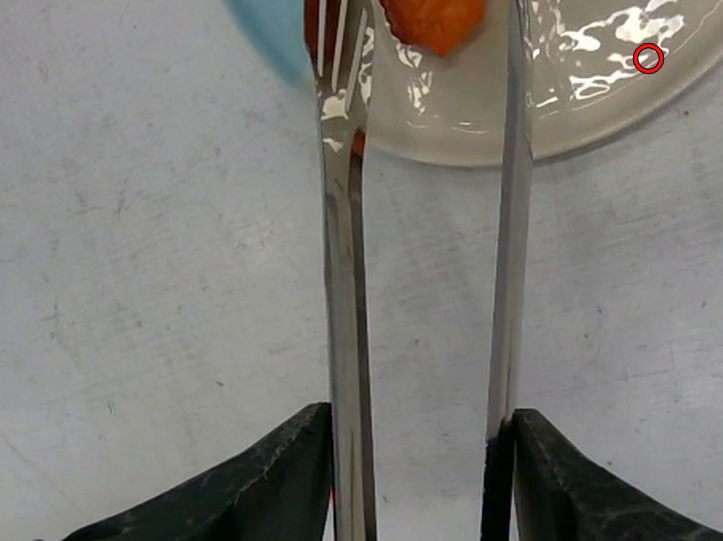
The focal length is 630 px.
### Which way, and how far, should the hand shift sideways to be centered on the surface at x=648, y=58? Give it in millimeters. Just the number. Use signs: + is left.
-68

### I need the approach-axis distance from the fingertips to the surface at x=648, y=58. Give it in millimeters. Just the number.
110

